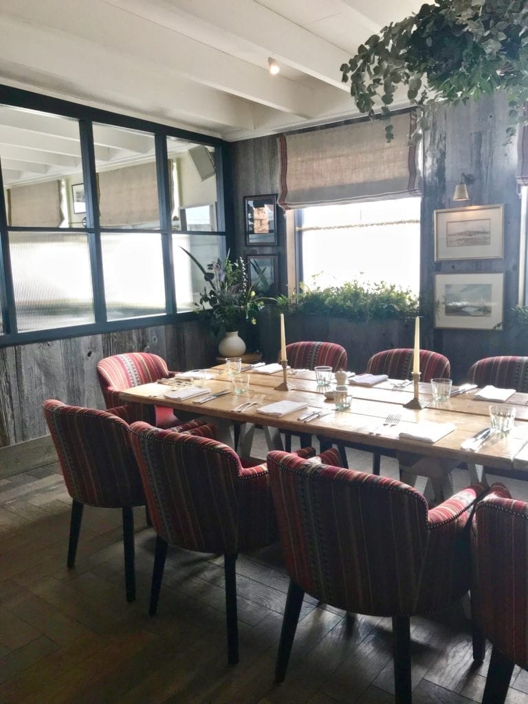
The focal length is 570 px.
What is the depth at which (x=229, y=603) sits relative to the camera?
2098mm

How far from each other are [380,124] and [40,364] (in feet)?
11.0

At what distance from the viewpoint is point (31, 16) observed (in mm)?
3131

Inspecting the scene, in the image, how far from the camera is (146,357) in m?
4.13

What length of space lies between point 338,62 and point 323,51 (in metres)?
0.19

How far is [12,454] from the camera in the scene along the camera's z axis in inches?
165

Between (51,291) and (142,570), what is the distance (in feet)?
8.33

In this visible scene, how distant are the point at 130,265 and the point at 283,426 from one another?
296cm

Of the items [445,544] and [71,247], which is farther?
[71,247]

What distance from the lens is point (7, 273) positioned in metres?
4.16

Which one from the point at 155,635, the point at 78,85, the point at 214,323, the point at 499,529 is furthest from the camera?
the point at 214,323

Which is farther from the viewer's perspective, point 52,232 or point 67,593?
point 52,232

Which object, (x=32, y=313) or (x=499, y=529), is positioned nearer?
(x=499, y=529)

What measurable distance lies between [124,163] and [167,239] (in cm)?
79

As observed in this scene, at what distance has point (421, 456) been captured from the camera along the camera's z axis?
259 cm

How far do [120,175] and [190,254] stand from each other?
95 cm

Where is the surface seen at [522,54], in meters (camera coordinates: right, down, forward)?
(0.77, -0.89, 1.70)

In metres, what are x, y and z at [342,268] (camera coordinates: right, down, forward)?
(0.73, -0.79, 5.36)

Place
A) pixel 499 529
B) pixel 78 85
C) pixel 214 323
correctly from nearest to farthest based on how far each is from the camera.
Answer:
pixel 499 529 < pixel 78 85 < pixel 214 323

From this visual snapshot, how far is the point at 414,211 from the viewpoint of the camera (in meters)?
4.82

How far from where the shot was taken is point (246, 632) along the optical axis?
7.38 feet

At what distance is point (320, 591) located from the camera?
182 centimetres

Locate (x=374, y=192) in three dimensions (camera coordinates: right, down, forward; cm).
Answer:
(93, -135, 480)
